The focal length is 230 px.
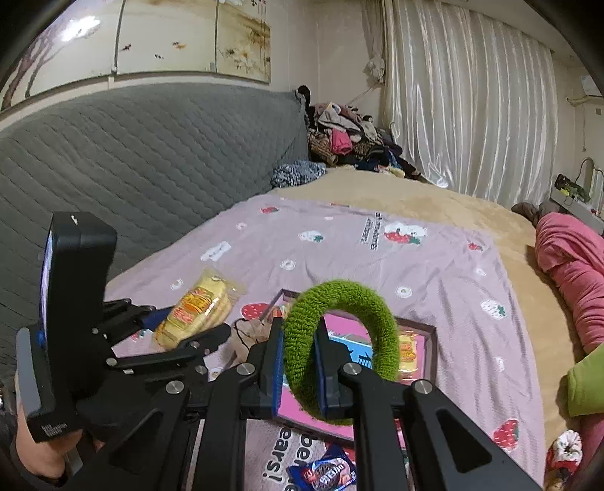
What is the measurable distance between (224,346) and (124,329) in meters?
0.245

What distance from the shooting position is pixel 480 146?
1.591 meters

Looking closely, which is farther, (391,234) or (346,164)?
(346,164)

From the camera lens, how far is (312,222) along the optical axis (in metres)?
0.730

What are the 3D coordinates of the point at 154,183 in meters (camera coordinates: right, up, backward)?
(-0.471, 0.263, -0.616)

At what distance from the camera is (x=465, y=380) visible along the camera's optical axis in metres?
0.275

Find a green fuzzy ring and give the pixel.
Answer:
(385, 345)

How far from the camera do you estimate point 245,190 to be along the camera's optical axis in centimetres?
103.1

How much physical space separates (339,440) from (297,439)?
5.7cm

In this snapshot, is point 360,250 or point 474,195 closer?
point 360,250

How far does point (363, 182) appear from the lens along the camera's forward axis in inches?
47.32

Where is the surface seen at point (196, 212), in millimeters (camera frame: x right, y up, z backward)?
(-388, 194, -796)

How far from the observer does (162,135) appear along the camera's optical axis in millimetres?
597

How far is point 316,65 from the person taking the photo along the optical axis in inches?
73.85

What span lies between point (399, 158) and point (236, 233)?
69.30 inches

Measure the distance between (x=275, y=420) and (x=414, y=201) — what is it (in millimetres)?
1047

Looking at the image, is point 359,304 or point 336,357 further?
point 359,304

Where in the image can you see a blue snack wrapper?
(323,474)

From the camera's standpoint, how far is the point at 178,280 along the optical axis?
50.3 cm
